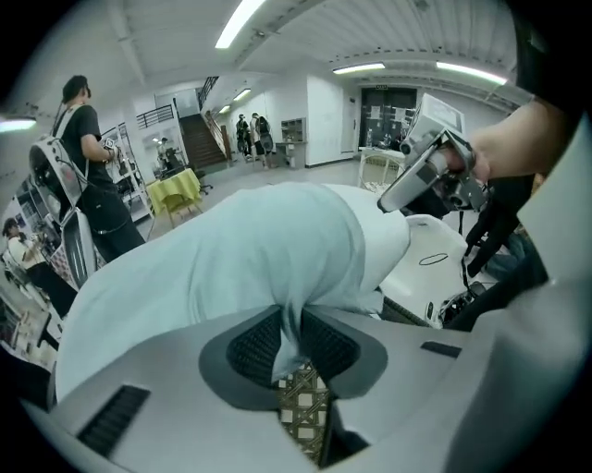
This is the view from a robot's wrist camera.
How far away does pixel (343, 132) sit from the point where this was shot, in centimetres? Round it. Tell me briefly.

Pixel (343, 132) sits about 361 centimetres away.

Relative to the camera, is pixel (292, 160) farther off than pixel (215, 191)?

Yep

How far is pixel (299, 151) from me, looking through this camera, in centimetres? Round it. Tell me briefly.

328 centimetres.

What's the camera's distance to pixel (246, 184), in centimetres? Round it. Tell me briefly.

Pixel (246, 184) sits about 287 centimetres away.

How far is pixel (299, 151) away from pixel (279, 159), in centimetres? Round it. Tell me briefly.

approx 83 centimetres

Could you tell me how far apart pixel (246, 184) and pixel (292, 160) really are, in centimetres? Round it. Tell me briefly.

Estimated: 142 centimetres.

Is pixel (321, 176) more in the foreground than pixel (279, 159)?

Yep

Please estimate how far pixel (321, 176) lies from pixel (343, 132). (Unit: centimetres) Round it. Tell me briefly.

~225 centimetres

